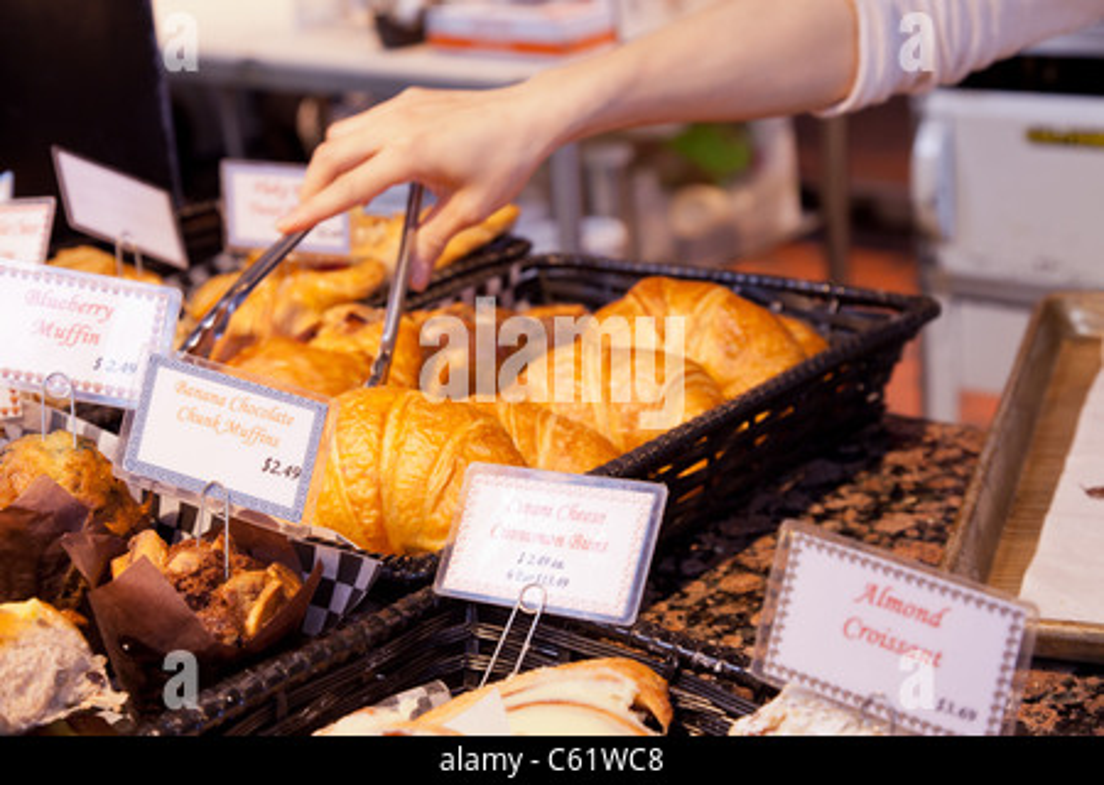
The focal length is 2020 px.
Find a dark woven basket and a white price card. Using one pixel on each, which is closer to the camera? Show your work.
Dark woven basket: pixel (452, 661), depth: about 93.9 cm
White price card: pixel (891, 636), depth: about 84.0 cm
Compare the depths: 84.0 < 93.9
Closer: white price card
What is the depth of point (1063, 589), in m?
1.038
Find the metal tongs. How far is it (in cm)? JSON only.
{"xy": [273, 261], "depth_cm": 112.6}
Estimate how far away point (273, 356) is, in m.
1.173
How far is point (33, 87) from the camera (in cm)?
148.1
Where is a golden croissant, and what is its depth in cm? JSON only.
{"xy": [705, 329], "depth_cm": 121.4}
